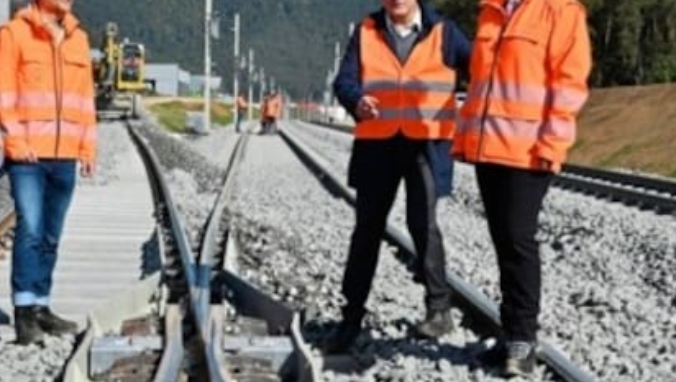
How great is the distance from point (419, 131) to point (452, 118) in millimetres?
199

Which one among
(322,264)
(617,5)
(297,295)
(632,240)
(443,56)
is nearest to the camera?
(443,56)

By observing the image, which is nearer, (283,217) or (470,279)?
(470,279)

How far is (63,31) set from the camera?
651 centimetres

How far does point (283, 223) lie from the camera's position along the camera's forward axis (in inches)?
487

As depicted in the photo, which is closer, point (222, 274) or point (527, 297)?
point (527, 297)

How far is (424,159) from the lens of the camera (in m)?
6.26

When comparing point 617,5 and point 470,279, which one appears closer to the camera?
point 470,279

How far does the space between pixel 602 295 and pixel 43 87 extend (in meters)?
4.07

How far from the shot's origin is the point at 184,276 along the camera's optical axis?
7.98 metres

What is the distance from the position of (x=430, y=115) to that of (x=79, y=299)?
2862 mm

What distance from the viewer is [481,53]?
5738 mm

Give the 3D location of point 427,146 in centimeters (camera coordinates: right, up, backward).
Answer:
(45, 22, -624)

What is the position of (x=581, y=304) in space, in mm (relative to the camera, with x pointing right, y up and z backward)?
(1577, -736, -8051)

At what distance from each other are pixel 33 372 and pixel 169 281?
239cm

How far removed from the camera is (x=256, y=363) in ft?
18.0

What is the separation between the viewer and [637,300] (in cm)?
845

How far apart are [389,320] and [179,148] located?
20160 millimetres

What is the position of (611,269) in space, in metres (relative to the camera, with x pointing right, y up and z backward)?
(2.20, -0.64, -10.04)

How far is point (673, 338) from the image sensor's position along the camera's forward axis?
6.96 meters

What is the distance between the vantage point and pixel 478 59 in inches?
226

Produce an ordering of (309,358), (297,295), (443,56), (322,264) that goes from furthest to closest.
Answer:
(322,264) → (297,295) → (443,56) → (309,358)

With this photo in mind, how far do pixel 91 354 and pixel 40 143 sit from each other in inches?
58.4
